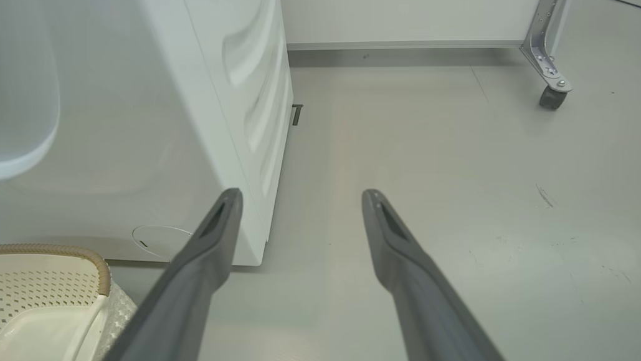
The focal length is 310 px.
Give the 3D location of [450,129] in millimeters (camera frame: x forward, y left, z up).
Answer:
(648, -262, 105)

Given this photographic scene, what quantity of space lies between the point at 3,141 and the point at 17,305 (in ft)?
0.89

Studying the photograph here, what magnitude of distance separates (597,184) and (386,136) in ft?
1.16

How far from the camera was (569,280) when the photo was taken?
1.427 feet

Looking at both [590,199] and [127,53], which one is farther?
[590,199]

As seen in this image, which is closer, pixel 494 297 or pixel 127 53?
pixel 127 53

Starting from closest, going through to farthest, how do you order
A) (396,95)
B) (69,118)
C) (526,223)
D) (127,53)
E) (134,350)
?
(134,350) < (127,53) < (69,118) < (526,223) < (396,95)

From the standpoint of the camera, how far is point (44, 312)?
0.40 meters

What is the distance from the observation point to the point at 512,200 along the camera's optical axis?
1.727 ft

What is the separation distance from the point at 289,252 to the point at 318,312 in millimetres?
96

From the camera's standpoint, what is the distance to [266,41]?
1.405 ft

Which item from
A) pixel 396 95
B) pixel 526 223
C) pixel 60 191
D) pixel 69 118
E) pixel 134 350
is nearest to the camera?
pixel 134 350

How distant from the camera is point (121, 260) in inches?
17.93

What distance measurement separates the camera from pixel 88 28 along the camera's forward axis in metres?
0.17

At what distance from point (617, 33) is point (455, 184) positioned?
2.641 ft

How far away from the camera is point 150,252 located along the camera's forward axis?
1.312ft

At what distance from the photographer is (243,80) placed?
338mm

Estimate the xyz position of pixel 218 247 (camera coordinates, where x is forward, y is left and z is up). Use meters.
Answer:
(0.079, 0.027, -0.018)

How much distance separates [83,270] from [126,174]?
0.518 ft

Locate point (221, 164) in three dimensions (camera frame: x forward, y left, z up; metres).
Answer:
(0.281, 0.094, 0.015)

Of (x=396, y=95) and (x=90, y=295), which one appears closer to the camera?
(x=90, y=295)

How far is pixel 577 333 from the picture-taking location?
391 mm

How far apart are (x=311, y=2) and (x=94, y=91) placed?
60.7cm
